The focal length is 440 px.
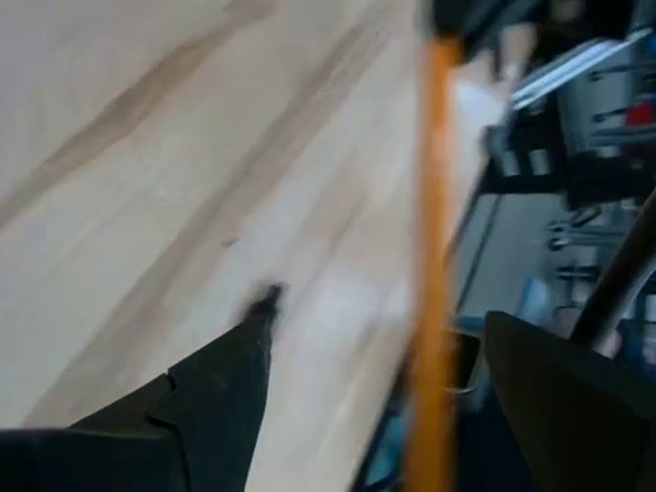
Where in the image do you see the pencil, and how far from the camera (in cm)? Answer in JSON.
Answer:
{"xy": [440, 246], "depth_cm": 9.3}

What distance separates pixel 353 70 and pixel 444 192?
171 millimetres

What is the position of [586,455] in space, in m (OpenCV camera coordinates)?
(0.041, 0.033, 0.068)

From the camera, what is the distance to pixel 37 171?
13.0 cm

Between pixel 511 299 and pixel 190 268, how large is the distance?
311.8 cm

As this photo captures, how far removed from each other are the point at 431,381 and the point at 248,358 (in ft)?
0.120

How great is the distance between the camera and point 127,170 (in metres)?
0.151

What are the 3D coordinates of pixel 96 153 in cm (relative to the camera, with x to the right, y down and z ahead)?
(-7.4, -3.0, 14.3)

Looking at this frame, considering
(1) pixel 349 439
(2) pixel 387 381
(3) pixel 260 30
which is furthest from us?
(2) pixel 387 381

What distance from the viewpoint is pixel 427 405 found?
0.286 ft

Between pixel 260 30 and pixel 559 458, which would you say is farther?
pixel 260 30

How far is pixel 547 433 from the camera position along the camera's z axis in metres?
0.078

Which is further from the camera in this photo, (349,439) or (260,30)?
(349,439)

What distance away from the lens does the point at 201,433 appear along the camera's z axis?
0.216 ft

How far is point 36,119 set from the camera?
129 mm

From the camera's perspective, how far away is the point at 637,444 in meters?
0.058

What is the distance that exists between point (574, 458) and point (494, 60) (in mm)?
413

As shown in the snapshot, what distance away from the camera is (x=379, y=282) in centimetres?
27.3
